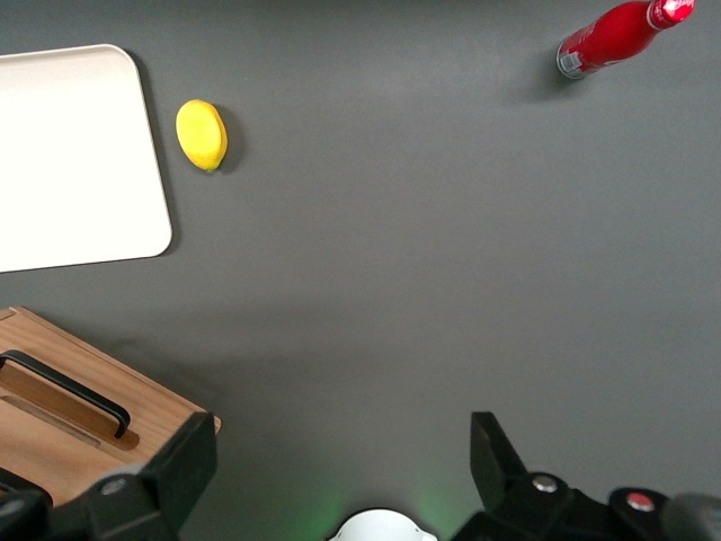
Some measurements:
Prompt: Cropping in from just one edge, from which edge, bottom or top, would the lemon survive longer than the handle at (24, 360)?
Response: Bottom

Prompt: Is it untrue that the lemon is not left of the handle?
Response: No

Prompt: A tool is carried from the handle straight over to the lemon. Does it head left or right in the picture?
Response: Right

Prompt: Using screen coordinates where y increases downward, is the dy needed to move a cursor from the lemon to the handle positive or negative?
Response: Positive

